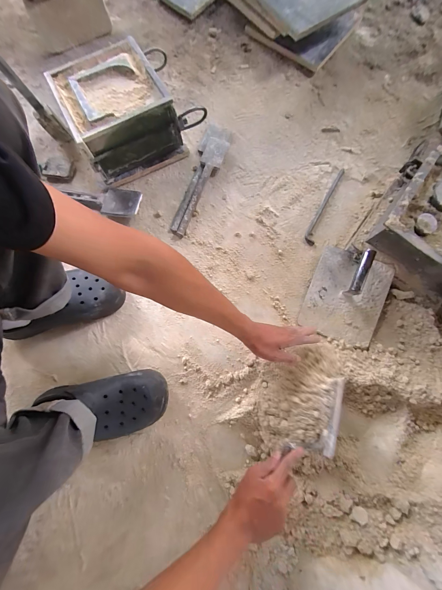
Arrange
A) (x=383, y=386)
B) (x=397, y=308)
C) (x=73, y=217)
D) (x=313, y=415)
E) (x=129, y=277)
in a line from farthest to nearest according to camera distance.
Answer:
(x=397, y=308) > (x=383, y=386) > (x=313, y=415) > (x=129, y=277) > (x=73, y=217)

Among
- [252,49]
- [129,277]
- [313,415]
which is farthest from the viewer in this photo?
[252,49]

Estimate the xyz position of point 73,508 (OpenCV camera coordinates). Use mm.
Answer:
(-301, 436, 507)

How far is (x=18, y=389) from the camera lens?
0.539 metres

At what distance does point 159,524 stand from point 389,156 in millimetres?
1050

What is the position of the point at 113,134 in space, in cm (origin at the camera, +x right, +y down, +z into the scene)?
(-23.3, -34.7, 53.9)

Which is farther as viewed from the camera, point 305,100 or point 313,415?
point 305,100

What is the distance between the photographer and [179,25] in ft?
2.443

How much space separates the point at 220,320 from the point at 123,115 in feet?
1.608

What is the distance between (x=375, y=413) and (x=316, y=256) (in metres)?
0.375

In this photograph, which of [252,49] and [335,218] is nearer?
[335,218]

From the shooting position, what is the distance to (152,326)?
58.2 centimetres

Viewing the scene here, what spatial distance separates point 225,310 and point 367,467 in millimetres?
446

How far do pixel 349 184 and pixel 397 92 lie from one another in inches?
14.44

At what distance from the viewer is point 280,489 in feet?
1.299

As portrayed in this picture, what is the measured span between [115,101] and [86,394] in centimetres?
62.3

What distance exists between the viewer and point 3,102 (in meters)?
0.222

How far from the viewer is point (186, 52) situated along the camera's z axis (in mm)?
741

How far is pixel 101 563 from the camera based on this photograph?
1.618 ft

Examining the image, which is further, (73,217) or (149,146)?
(149,146)

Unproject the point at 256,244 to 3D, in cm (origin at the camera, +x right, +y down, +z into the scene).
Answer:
(8.9, -12.7, 62.5)

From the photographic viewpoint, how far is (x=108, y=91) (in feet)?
1.842

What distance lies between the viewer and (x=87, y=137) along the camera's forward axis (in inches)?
20.27
